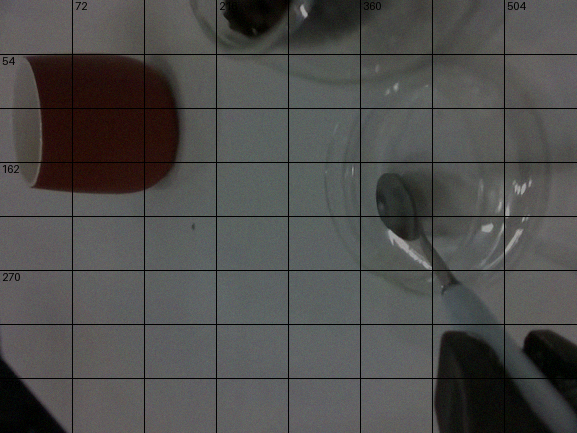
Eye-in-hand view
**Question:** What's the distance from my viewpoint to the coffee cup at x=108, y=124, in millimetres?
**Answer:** roughly 338 millimeters

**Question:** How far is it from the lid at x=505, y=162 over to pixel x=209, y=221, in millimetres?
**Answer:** roughly 205 millimeters

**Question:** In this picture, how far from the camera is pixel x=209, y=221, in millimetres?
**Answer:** roughly 352 millimeters

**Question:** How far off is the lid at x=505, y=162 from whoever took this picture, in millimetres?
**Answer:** roughly 190 millimeters

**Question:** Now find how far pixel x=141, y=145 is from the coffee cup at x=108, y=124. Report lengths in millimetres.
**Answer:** roughly 26 millimeters

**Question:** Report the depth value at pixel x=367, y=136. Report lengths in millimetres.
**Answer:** roughly 238 millimeters

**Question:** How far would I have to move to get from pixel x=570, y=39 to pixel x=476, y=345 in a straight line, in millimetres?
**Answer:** roughly 109 millimeters

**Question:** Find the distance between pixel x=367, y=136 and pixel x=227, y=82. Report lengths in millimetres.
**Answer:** roughly 116 millimeters

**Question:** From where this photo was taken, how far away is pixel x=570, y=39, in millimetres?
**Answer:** roughly 168 millimeters

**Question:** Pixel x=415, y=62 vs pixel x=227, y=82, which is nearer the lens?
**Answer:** pixel x=415, y=62

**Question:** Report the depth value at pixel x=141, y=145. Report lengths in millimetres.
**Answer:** roughly 355 millimeters

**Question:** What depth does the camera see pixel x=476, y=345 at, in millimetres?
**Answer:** roughly 114 millimeters

